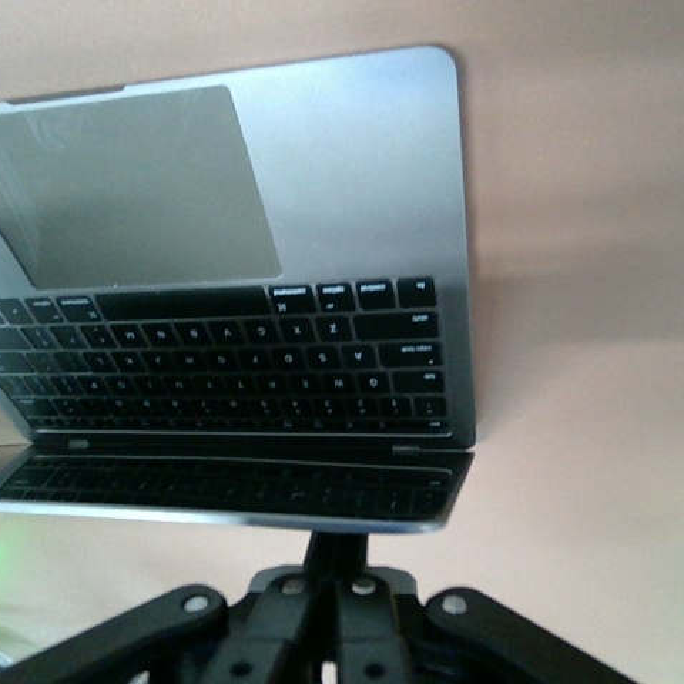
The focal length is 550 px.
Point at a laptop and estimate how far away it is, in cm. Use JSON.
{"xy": [198, 278], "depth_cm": 26.4}
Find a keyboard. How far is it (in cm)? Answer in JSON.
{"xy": [315, 356], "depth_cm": 28.5}
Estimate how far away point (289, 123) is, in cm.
21.2
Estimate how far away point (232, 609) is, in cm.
11.7
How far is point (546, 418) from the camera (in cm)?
30.3
